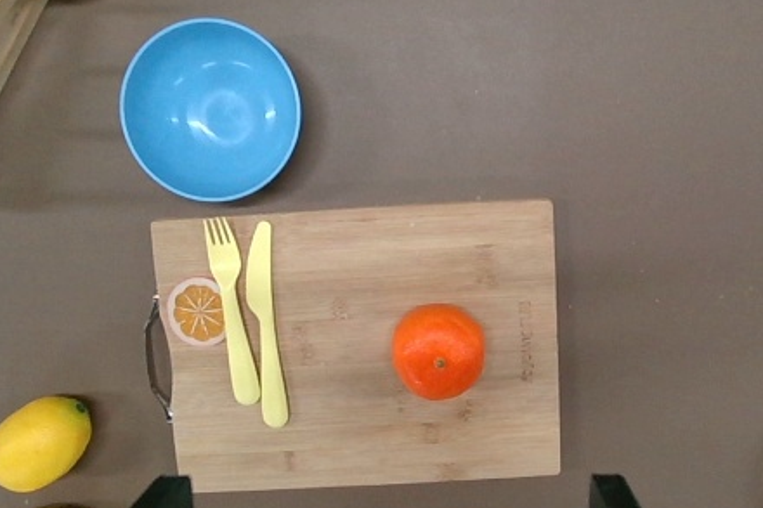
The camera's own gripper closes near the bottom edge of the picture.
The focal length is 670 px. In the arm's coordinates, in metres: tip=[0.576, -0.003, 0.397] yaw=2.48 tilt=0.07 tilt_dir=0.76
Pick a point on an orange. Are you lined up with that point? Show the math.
Orange: at (436, 340)
Where the gripper would land: (428, 238)
Error right in the image ≈ 0.006 m
Error up in the image ≈ -0.068 m
Image right, in the arm's axes = (cos(yaw), sin(yaw)) = (cos(2.48), sin(2.48)) = (-0.789, 0.614)
Image up, in the arm's axes = (-sin(yaw), cos(yaw)) = (-0.614, -0.789)
Move = error right × image right + error up × image up = 0.006 × (-0.789, 0.614) + (-0.068) × (-0.614, -0.789) = (0.037, 0.057) m
Goal = tip + move = (0.576, -0.003) + (0.037, 0.057) = (0.613, 0.054) m
Length of the move = √(0.037² + 0.057²) = 0.068 m
Lined up (within 0.02 m)? 0.068 ≥ 0.02, so no
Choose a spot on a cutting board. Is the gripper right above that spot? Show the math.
Cutting board: at (351, 267)
Where the gripper would land: (428, 238)
Error right in the image ≈ -0.063 m
Error up in the image ≈ -0.023 m
Image right, in the arm's axes = (cos(yaw), sin(yaw)) = (cos(2.48), sin(2.48)) = (-0.789, 0.614)
Image up, in the arm's axes = (-sin(yaw), cos(yaw)) = (-0.614, -0.789)
Move = error right × image right + error up × image up = -0.063 × (-0.789, 0.614) + (-0.023) × (-0.614, -0.789) = (0.064, -0.021) m
Goal = tip + move = (0.576, -0.003) + (0.064, -0.021) = (0.640, -0.024) m
Length of the move = √(0.064² + (-0.021)²) = 0.067 m
Lined up (within 0.02 m)? 0.067 ≥ 0.02, so no
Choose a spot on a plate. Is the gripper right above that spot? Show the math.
Plate: at (212, 111)
Where the gripper would land: (428, 238)
Error right in the image ≈ -0.171 m
Error up in the image ≈ 0.105 m
Image right, in the arm's axes = (cos(yaw), sin(yaw)) = (cos(2.48), sin(2.48)) = (-0.789, 0.614)
Image up, in the arm's axes = (-sin(yaw), cos(yaw)) = (-0.614, -0.789)
Move = error right × image right + error up × image up = -0.171 × (-0.789, 0.614) + 0.105 × (-0.614, -0.789) = (0.070, -0.188) m
Goal = tip + move = (0.576, -0.003) + (0.070, -0.188) = (0.646, -0.191) m
Length of the move = √(0.070² + (-0.188)²) = 0.201 m
Lined up (within 0.02 m)? 0.201 ≥ 0.02, so no
